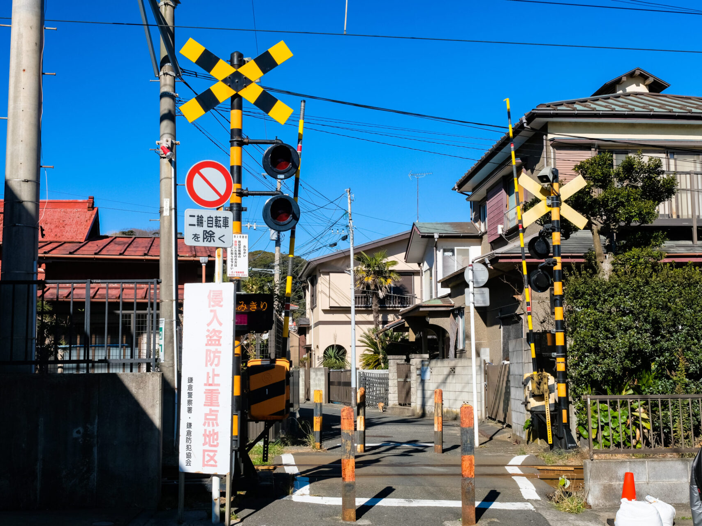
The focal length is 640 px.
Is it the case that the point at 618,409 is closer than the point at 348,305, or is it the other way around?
the point at 618,409

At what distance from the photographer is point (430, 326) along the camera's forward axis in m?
25.9

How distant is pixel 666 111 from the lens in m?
17.0

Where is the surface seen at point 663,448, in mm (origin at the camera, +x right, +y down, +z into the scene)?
(3871, 2297, 7939)

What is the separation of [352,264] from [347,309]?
12.1m

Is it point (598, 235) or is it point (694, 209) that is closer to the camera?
point (598, 235)

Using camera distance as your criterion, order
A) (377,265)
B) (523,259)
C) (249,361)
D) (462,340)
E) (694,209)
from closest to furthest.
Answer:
(249,361), (523,259), (694,209), (462,340), (377,265)

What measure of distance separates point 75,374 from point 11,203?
2.42 metres

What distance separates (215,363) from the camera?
661 centimetres

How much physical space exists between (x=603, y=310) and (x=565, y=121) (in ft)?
28.2

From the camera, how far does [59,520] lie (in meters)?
6.39

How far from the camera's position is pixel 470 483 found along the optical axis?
22.1 ft

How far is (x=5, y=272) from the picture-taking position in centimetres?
789

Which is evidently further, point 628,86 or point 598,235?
point 628,86

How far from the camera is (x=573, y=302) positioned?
33.8ft

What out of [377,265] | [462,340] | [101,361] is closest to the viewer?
[101,361]

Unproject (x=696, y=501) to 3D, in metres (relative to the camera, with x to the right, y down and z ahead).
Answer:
(2.93, 2.03, 5.45)

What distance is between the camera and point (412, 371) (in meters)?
21.1

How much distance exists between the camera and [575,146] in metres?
17.0

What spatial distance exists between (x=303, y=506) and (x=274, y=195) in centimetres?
356

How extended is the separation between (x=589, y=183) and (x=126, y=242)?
16.1 m

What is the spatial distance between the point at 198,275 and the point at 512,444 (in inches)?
514

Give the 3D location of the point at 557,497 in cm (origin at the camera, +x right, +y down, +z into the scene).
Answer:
(243, 276, 753)
